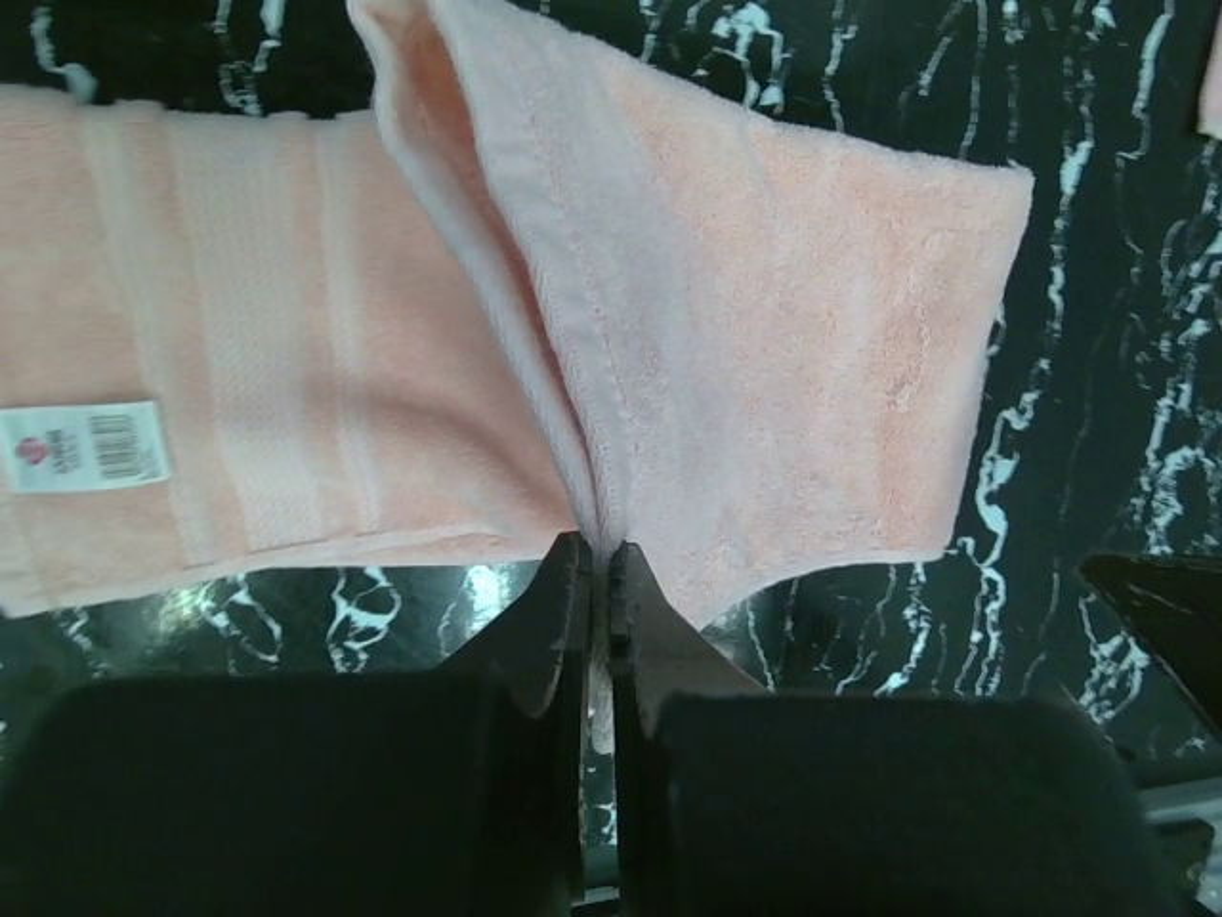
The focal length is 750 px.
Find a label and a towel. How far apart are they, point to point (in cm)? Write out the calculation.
Label: pixel (75, 444), depth ~ 25.0 cm
Towel: pixel (764, 327), depth ~ 30.3 cm
Offset in the image plane ~ 24.9 cm
Depth offset = 30.3 - 25.0 = 5.3 cm
Straight-line distance = sqrt(offset in the image plane**2 + depth offset**2) = sqrt(24.9**2 + 5.3**2) = 25.5 cm
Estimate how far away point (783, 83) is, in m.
0.32
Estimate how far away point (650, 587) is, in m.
0.12
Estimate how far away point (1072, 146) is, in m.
0.37
